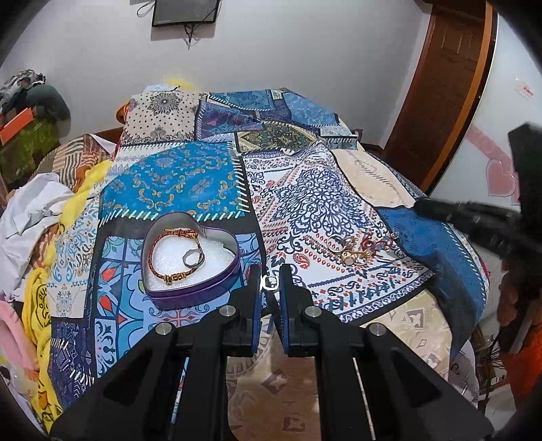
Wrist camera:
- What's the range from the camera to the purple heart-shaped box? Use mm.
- Close to 173 millimeters.
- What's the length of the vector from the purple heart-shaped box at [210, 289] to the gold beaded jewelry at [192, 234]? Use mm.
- Best guess: 65 millimeters.
